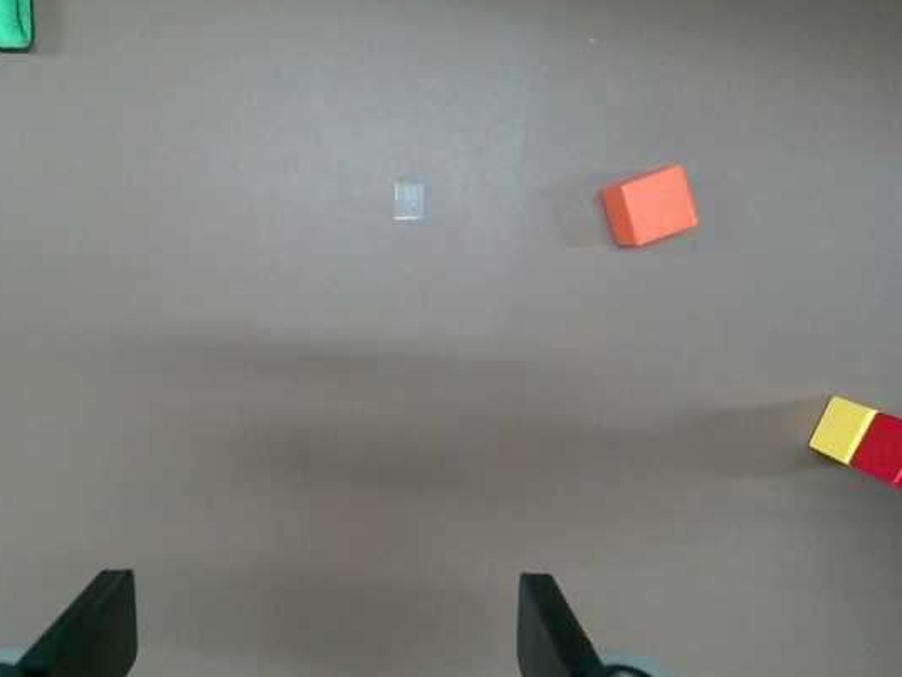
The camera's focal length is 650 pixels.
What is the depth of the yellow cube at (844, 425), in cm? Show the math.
Physical span ≈ 4.8 cm
Opposite edges: (829, 456), (855, 403)
Span in the image = √((855 - 829)² + (456 - 403)²) = 59 px
Depth = focal length · physical span / span in the image = 650 · 4.8 / 59 = 52.9 cm
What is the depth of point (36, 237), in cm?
55.0
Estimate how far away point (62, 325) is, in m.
0.56
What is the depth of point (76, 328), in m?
0.56
